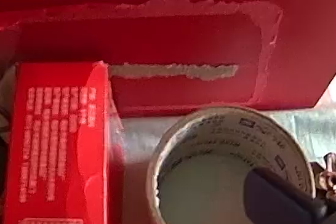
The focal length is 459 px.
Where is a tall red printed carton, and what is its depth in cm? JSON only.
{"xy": [59, 180], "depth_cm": 19.2}
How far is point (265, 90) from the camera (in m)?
0.26
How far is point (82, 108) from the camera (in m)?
0.21
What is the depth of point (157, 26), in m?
0.21
